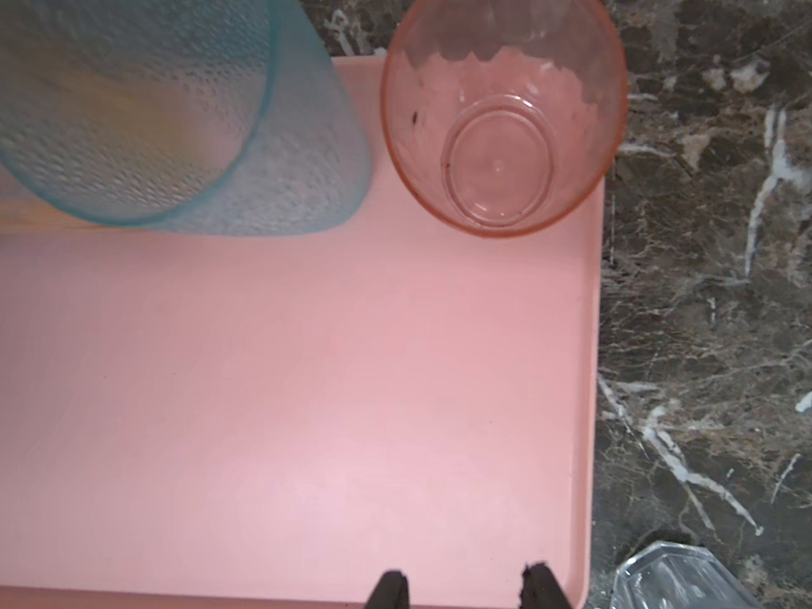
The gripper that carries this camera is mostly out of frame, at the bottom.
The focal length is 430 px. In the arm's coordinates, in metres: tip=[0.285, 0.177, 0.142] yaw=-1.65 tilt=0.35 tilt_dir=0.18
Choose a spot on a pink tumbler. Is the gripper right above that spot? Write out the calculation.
Pink tumbler: at (482, 106)
Spot straight below the gripper: (486, 419)
Gap right in the image ~ -0.002 m
Gap up in the image ~ 0.141 m
Image right, in the arm's axes = (cos(yaw), sin(yaw)) = (cos(-1.65), sin(-1.65)) = (-0.079, -0.997)
Image up, in the arm's axes = (-sin(yaw), cos(yaw)) = (0.997, -0.079)
Move = gap right * image right + gap up * image up = -0.002 * (-0.079, -0.997) + 0.141 * (0.997, -0.079) = (0.141, -0.009) m
Target = tip + move = (0.285, 0.177) + (0.141, -0.009) = (0.426, 0.168) m
Length of the move = sqrt(0.141**2 + (-0.009)**2) = 0.141 m
Lined up (within 0.02 m)? 0.141 >= 0.02, so no
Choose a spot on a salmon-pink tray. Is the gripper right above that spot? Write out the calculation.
Salmon-pink tray: at (194, 428)
Spot straight below the gripper: (486, 419)
Gap right in the image ~ -0.159 m
Gap up in the image ~ -0.007 m
Image right, in the arm's axes = (cos(yaw), sin(yaw)) = (cos(-1.65), sin(-1.65)) = (-0.079, -0.997)
Image up, in the arm's axes = (-sin(yaw), cos(yaw)) = (0.997, -0.079)
Move = gap right * image right + gap up * image up = -0.159 * (-0.079, -0.997) + (-0.007) * (0.997, -0.079) = (0.006, 0.159) m
Target = tip + move = (0.285, 0.177) + (0.006, 0.159) = (0.291, 0.336) m
Length of the move = sqrt(0.006**2 + 0.159**2) = 0.159 m
Lined up (within 0.02 m)? 0.159 >= 0.02, so no
